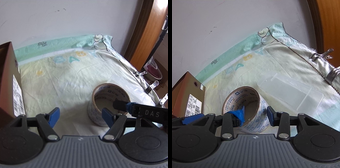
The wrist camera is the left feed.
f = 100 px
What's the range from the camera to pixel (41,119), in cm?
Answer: Roughly 8.3 centimetres
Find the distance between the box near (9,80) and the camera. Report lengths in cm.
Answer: Roughly 14.2 centimetres
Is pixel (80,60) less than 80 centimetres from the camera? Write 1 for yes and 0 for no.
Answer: 1
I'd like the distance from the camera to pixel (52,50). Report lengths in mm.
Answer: Roughly 318 millimetres
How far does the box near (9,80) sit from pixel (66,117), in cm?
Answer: Roughly 14.5 centimetres
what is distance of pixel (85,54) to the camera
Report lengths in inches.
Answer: Roughly 13.9 inches
